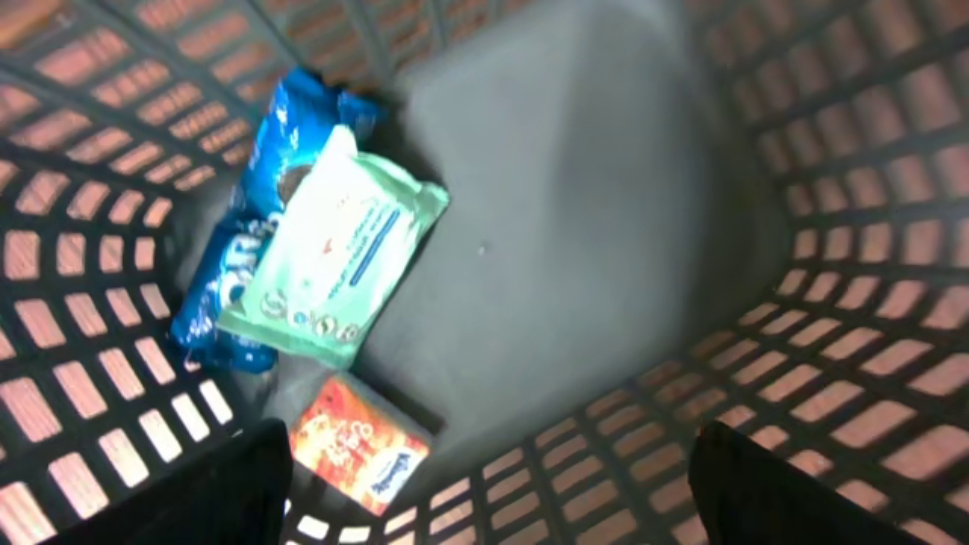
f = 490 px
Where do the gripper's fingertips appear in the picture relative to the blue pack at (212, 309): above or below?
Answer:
Below
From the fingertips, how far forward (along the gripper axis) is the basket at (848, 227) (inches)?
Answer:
About 7.6 inches
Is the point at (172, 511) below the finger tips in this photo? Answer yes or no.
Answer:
Yes
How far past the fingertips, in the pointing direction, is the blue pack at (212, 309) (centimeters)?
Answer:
About 17.7 centimeters
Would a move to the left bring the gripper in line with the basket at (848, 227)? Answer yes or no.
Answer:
No
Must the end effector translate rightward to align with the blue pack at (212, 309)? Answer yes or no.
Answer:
No
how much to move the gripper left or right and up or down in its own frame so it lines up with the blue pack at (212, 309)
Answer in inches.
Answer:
Left 6.4 inches, down 2.9 inches
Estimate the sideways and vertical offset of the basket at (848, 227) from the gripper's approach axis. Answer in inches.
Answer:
Right 8.2 inches, down 1.1 inches
